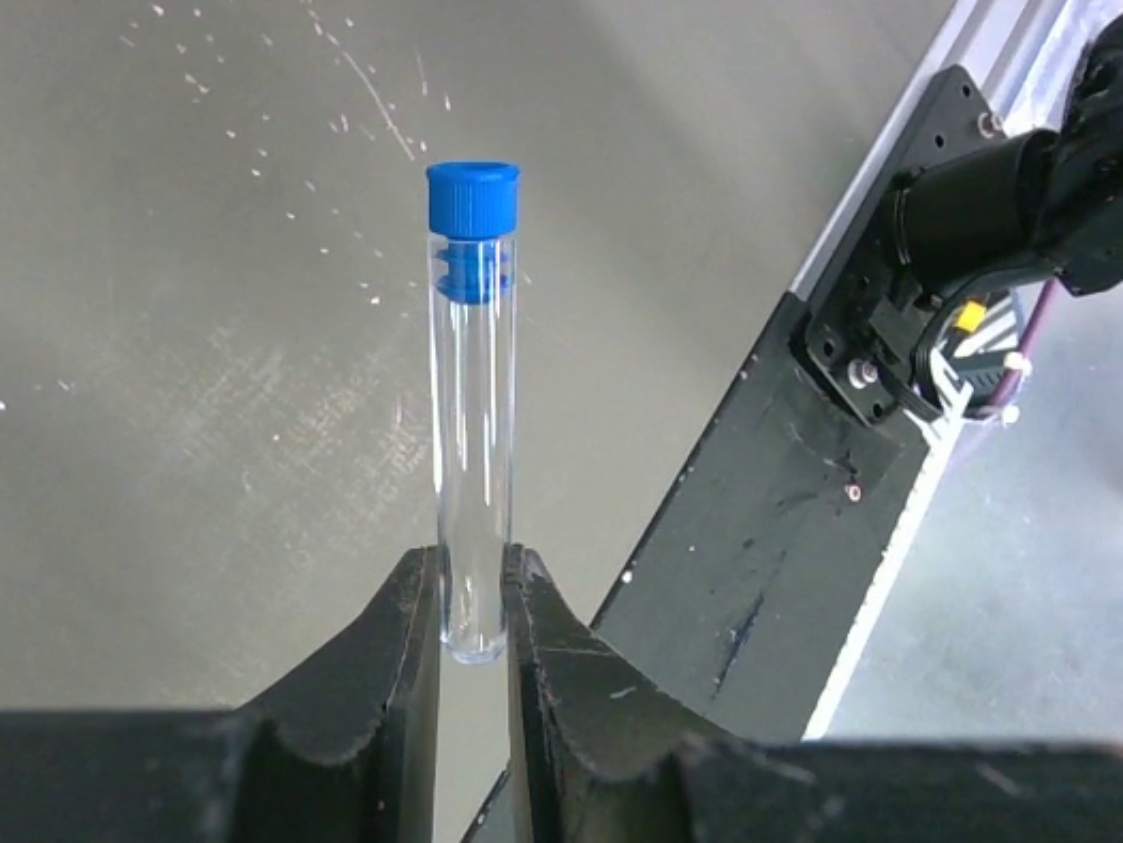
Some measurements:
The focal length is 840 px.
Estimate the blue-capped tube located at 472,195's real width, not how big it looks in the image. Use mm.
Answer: The blue-capped tube located at 472,195: about 12 millimeters.
